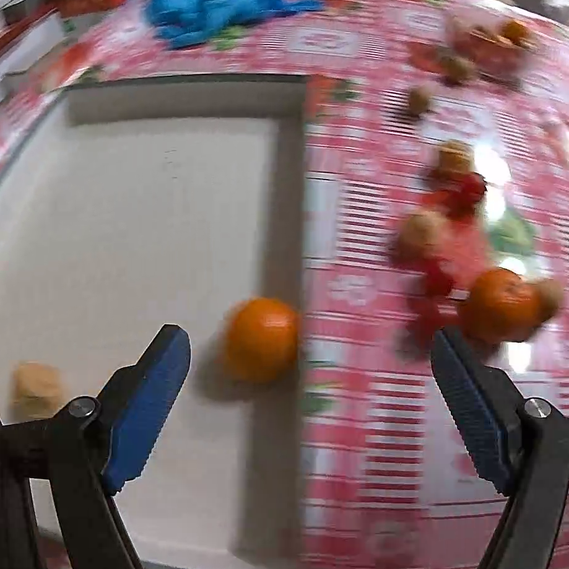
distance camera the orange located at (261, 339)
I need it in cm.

14.6 cm.

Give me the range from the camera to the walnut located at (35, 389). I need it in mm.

126 mm.

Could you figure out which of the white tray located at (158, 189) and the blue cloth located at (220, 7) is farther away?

The blue cloth.

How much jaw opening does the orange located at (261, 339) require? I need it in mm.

33 mm.

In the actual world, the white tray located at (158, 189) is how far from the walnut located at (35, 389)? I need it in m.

0.145 m.

